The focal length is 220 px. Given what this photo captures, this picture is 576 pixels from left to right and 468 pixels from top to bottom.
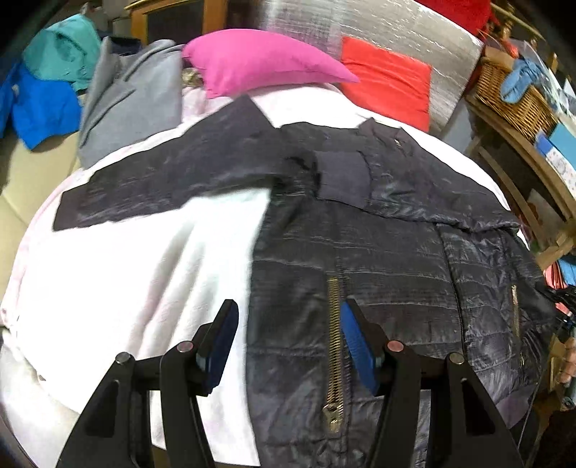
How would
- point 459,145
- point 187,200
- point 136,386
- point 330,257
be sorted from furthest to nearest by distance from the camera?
point 459,145, point 187,200, point 330,257, point 136,386

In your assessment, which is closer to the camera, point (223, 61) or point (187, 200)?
point (187, 200)

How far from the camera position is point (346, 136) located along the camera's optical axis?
389 mm

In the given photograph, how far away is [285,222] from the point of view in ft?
0.79

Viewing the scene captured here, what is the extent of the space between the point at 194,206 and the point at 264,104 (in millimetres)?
362

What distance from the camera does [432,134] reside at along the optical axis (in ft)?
2.79

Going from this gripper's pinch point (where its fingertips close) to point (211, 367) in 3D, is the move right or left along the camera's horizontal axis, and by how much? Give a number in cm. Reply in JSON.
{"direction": "left", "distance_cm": 2.8}

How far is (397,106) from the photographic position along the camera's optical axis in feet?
2.06

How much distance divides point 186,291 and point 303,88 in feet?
1.79

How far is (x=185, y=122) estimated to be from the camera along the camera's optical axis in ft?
1.40

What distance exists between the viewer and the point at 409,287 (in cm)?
21.3

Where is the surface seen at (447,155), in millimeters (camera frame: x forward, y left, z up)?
(540, -524, 299)

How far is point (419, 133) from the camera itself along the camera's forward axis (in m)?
0.59

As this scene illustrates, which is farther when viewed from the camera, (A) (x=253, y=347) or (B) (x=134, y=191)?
(B) (x=134, y=191)

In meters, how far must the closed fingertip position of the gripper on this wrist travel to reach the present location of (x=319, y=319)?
0.07

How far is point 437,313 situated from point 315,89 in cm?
57.2

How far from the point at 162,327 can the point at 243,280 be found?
95 mm

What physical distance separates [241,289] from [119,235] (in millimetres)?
186

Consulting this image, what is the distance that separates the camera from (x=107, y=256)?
8.25 inches

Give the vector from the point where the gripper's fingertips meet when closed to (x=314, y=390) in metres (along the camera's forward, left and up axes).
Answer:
(0.018, -0.022, -0.079)

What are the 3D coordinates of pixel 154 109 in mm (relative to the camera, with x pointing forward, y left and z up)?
(365, 305, 315)

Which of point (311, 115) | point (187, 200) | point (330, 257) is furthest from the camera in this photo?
point (311, 115)

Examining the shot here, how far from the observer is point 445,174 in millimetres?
389

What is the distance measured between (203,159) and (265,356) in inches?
9.11

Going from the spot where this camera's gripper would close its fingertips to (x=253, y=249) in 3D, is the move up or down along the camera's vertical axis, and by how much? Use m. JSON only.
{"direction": "up", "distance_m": 0.032}

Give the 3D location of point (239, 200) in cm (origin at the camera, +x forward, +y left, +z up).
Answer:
(28.0, 6.2, 6.1)
